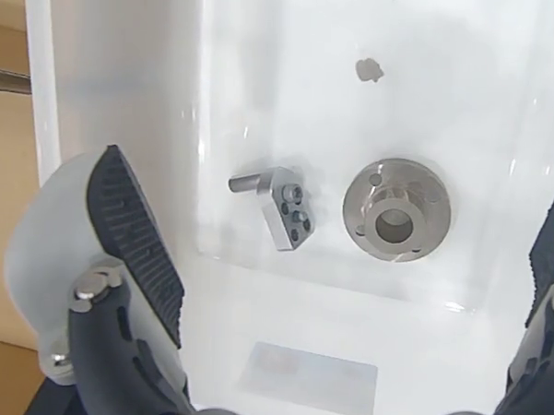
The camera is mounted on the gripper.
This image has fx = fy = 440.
### The flanged metal bushing @ column 395, row 209 — how wide is it in reality, in centimetres? Round it. Digits only.
5

### What distance is the flanged metal bushing @ column 395, row 209 from the camera at, in centimetres? Round it. Digits only.
21

